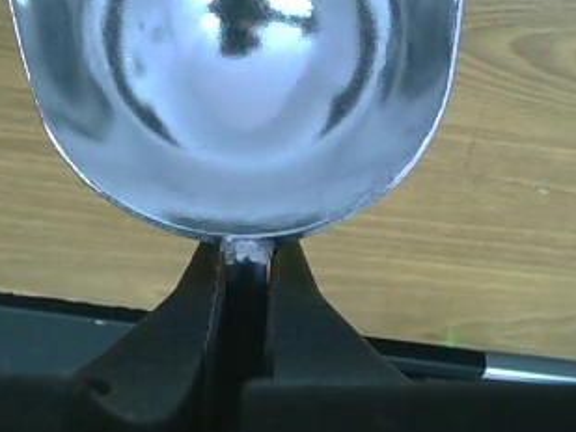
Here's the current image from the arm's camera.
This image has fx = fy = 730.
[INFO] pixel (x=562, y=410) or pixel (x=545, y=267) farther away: Pixel (x=545, y=267).
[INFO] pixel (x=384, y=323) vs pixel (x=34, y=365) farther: Pixel (x=34, y=365).
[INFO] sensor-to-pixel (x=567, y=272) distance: 12.9 inches.
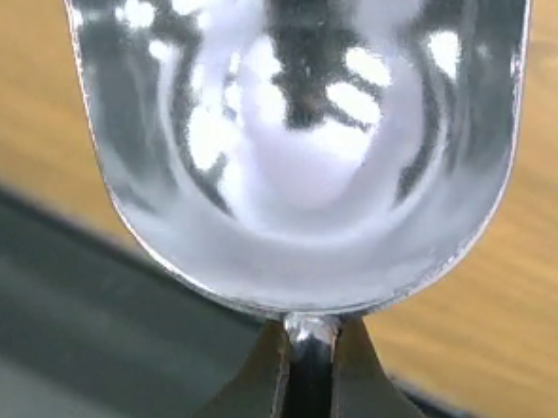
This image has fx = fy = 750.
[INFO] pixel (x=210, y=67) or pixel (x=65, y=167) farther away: Pixel (x=65, y=167).
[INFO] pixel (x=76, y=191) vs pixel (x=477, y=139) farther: Pixel (x=76, y=191).
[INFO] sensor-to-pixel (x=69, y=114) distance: 14.0 inches.
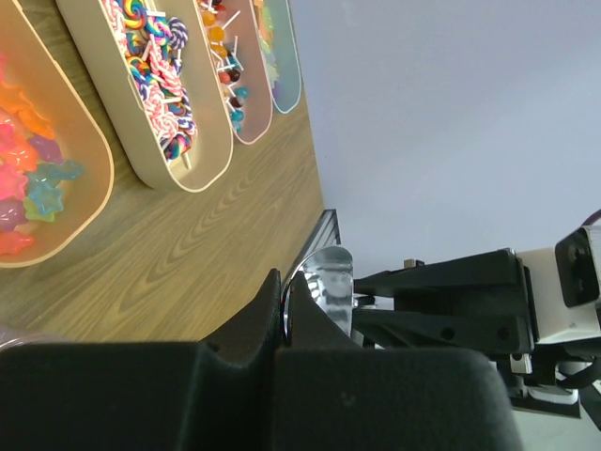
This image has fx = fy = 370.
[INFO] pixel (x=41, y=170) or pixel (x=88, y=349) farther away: Pixel (x=41, y=170).
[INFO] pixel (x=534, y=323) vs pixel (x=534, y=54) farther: Pixel (x=534, y=54).
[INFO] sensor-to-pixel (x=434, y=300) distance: 9.9 inches.
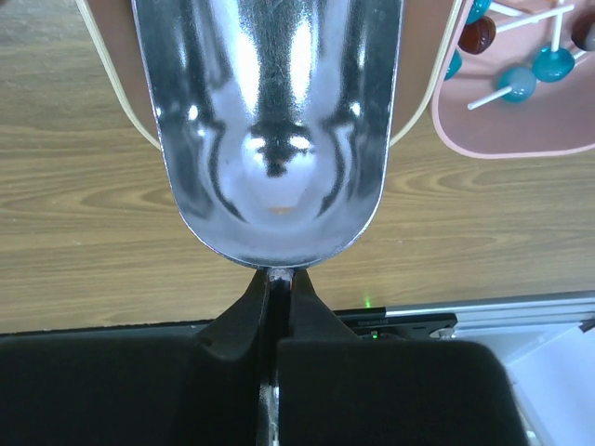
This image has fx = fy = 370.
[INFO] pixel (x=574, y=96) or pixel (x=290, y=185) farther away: Pixel (x=574, y=96).
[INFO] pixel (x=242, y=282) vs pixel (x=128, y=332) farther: Pixel (x=128, y=332).
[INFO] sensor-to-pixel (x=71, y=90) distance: 6.2 inches.
